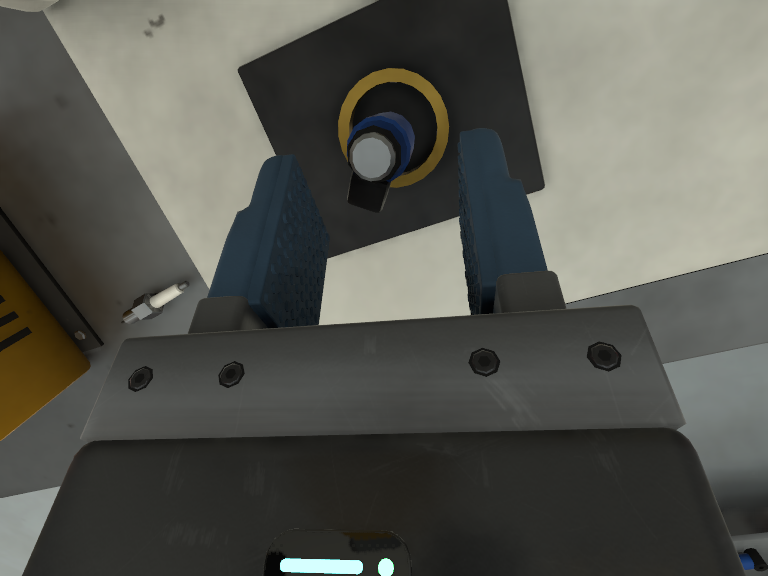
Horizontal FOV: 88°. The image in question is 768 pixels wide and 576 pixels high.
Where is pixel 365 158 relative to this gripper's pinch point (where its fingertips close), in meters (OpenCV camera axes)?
(-0.006, -0.008, -0.009)

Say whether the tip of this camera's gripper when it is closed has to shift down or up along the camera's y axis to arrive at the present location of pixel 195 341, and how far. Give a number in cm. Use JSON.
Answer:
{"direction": "down", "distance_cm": 4.1}

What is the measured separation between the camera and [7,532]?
2331 millimetres

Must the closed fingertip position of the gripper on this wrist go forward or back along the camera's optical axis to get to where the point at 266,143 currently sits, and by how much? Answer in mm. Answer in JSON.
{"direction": "forward", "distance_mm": 70}

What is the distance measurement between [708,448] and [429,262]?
1.891 m

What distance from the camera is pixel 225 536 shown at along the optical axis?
0.178 feet

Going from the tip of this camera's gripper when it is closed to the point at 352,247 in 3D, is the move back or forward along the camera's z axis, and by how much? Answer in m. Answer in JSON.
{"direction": "forward", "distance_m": 0.085}

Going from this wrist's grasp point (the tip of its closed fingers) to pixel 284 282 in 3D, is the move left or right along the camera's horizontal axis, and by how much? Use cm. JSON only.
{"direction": "left", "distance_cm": 2.6}

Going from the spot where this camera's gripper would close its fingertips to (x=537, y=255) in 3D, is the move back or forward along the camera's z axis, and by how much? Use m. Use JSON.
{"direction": "back", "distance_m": 0.047}

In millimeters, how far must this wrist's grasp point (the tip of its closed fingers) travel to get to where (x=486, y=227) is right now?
49

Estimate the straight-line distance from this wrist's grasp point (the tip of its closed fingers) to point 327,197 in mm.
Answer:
82

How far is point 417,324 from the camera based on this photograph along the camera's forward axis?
0.225 ft

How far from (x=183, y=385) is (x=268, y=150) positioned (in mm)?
157

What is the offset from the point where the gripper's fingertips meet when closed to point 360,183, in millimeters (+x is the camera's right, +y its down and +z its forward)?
(-9, -5, 10)

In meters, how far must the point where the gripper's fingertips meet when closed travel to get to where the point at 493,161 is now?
0.040

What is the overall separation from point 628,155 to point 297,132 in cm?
15.5

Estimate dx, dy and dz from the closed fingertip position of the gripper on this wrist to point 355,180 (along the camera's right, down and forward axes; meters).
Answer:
(-0.010, -0.006, 0.010)

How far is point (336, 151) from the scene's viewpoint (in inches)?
7.57

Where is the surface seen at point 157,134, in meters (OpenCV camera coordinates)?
(-0.115, -0.078, 0.202)

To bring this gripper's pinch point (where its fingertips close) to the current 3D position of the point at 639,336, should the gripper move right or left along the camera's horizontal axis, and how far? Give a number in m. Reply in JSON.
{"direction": "right", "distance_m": 0.039}
